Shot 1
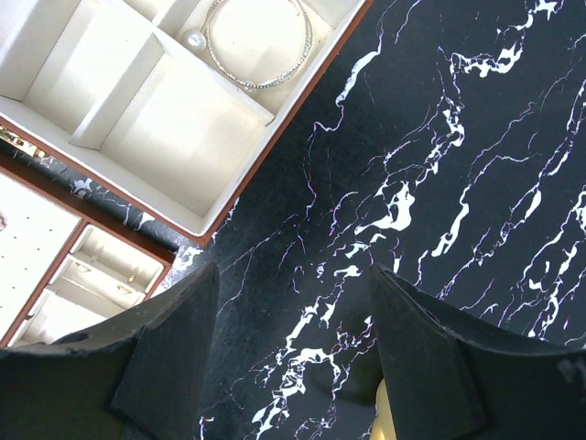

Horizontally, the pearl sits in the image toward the left.
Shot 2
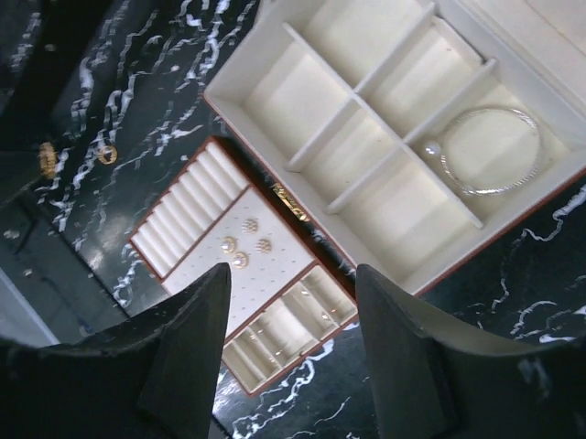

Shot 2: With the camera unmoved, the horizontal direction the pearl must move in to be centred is left.
